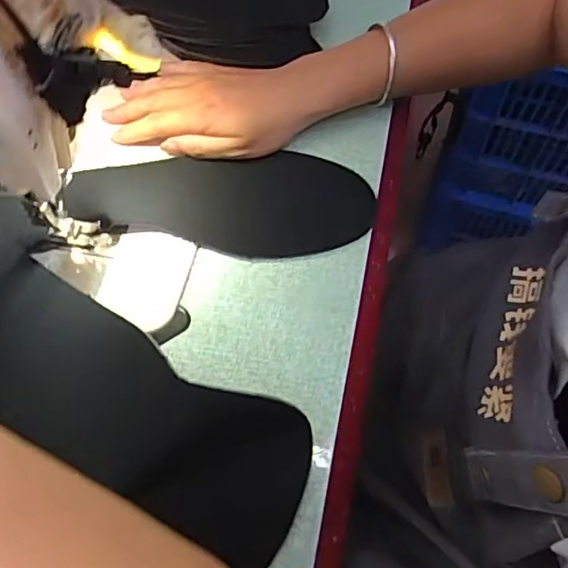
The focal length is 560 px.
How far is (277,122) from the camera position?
0.405m

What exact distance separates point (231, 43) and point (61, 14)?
209 millimetres

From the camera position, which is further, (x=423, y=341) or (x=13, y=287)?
(x=423, y=341)

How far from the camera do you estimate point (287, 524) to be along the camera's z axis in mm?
305

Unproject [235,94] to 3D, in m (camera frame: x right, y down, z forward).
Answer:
(-0.035, -0.135, 0.402)

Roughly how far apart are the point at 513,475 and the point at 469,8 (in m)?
0.323

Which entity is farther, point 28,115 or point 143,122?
point 143,122

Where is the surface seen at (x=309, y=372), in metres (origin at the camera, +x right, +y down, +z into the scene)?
(0.016, 0.055, 0.351)

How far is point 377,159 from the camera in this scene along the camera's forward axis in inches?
16.67

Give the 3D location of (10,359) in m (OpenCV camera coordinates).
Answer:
(-0.175, 0.048, 0.360)

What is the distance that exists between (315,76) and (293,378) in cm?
21.6

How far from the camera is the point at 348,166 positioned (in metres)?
0.423

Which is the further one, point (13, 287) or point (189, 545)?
point (13, 287)

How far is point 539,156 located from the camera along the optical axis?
33.02 inches

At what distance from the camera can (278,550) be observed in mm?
301

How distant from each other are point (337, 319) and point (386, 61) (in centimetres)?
19.6

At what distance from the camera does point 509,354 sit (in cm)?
40.2

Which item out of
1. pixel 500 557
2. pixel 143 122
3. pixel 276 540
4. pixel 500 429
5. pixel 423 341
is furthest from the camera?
pixel 423 341

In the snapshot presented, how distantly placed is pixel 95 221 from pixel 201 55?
0.167 m

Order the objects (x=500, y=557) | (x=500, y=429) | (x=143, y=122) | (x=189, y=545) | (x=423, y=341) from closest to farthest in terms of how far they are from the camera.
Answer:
(x=189, y=545) → (x=500, y=557) → (x=500, y=429) → (x=143, y=122) → (x=423, y=341)

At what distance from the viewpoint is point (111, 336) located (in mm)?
350

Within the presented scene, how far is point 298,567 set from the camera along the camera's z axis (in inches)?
11.79

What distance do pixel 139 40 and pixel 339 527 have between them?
29.7cm
